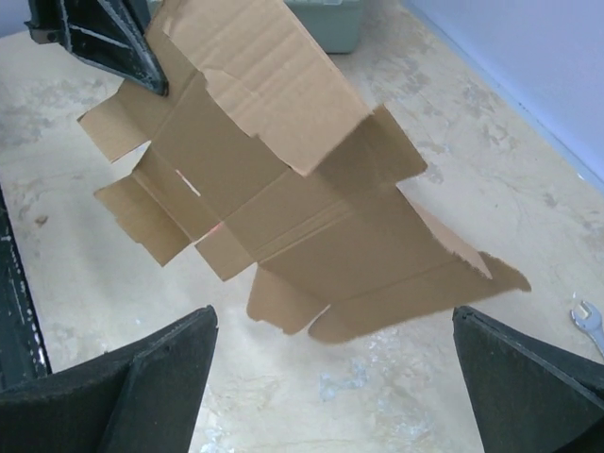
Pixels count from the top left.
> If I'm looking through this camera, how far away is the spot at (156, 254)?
about 380 millimetres
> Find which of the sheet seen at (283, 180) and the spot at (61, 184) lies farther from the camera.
the spot at (61, 184)
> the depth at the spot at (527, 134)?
about 587 millimetres
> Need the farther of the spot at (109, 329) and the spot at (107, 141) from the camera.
the spot at (109, 329)
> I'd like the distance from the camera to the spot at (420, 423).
about 414 millimetres
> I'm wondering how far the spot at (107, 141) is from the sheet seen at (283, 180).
about 165 millimetres
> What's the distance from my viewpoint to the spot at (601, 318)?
about 447 millimetres
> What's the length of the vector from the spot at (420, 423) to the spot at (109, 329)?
about 359 millimetres
